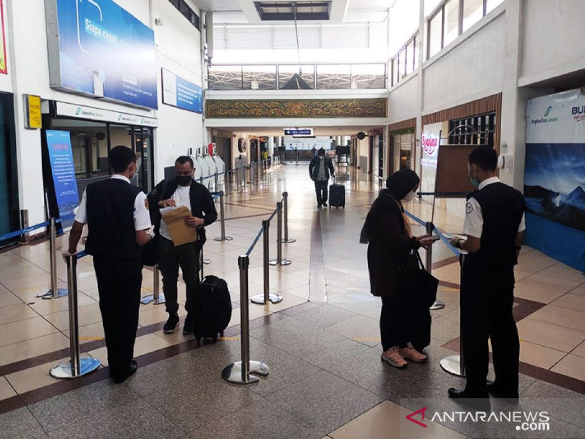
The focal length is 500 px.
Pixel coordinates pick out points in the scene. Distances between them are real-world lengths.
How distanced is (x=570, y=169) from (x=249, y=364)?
5.69 meters

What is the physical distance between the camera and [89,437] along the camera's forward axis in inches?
115

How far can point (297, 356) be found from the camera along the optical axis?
4031 millimetres

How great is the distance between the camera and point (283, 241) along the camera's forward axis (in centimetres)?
896

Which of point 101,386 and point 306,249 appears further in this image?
point 306,249

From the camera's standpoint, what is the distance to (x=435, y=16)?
14560mm

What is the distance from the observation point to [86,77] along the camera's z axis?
10776 mm

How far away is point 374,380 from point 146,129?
13.7 m

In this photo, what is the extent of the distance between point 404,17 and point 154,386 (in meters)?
18.7

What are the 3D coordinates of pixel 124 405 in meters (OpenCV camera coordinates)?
(-1.10, 1.22, 3.29)

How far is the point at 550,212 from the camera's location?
7.62 metres

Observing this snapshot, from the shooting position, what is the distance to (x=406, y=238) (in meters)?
3.61

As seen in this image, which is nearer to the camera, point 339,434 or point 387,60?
point 339,434

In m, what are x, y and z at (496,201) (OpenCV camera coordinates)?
(1.26, -0.11, 3.05)

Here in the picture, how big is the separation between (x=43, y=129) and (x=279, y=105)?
13555 millimetres

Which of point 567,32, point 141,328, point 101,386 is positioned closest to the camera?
point 101,386

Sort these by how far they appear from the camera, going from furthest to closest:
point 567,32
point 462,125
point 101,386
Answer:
point 462,125 > point 567,32 > point 101,386

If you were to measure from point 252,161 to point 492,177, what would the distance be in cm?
4331

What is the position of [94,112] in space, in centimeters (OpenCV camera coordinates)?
(-449, -243, 1135)

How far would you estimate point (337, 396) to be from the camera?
133 inches

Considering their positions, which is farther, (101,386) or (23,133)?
(23,133)

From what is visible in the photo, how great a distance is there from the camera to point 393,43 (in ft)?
68.5

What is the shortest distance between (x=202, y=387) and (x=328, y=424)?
3.21 feet
